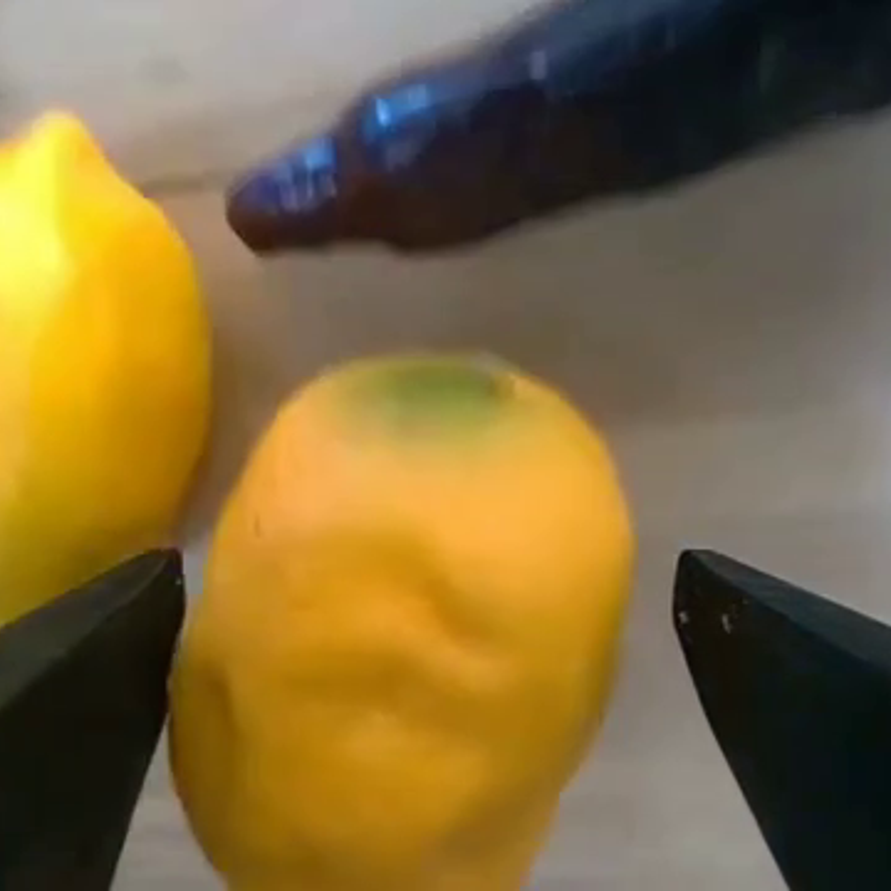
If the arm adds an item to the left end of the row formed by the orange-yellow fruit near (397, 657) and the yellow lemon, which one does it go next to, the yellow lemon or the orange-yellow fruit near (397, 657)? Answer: the yellow lemon
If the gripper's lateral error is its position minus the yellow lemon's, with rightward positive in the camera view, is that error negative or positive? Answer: positive
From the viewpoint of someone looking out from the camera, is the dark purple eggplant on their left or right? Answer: right
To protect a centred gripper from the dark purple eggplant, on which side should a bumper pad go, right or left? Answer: right
